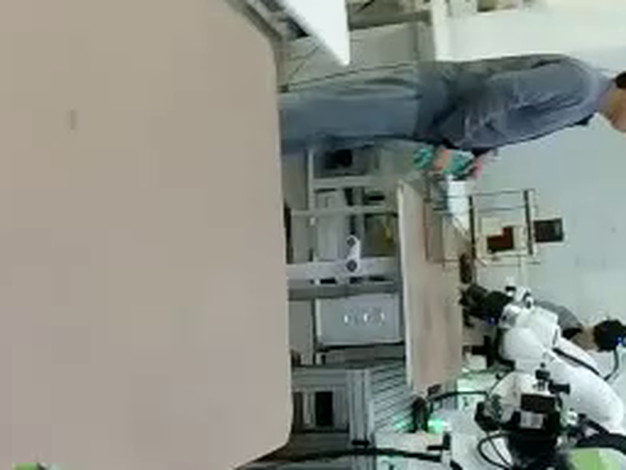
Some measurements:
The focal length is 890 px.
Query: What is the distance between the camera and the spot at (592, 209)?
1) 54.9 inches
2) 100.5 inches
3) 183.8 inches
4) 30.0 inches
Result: 3
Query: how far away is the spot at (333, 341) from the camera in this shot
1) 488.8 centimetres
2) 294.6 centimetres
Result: 2
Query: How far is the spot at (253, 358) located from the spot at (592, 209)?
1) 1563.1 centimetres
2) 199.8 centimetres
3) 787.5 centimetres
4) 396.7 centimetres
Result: 4
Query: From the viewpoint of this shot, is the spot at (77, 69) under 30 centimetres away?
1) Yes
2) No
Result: 2
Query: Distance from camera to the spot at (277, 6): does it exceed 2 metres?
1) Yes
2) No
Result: 2
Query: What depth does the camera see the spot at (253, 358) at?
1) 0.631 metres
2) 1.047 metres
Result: 2
